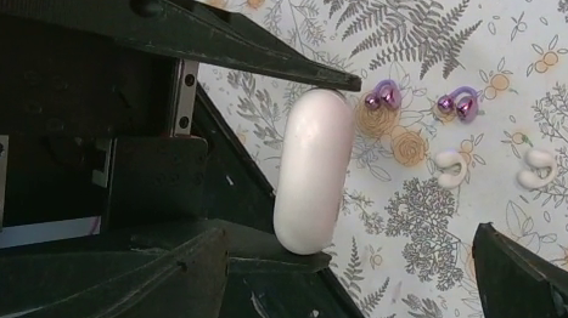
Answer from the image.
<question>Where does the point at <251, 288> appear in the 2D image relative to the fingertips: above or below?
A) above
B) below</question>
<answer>B) below</answer>
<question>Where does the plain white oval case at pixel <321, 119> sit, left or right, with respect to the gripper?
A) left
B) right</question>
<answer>A) left</answer>
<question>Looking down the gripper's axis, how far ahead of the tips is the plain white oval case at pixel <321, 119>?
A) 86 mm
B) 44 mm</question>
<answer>B) 44 mm</answer>
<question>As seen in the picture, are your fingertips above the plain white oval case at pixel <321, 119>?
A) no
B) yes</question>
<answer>A) no</answer>
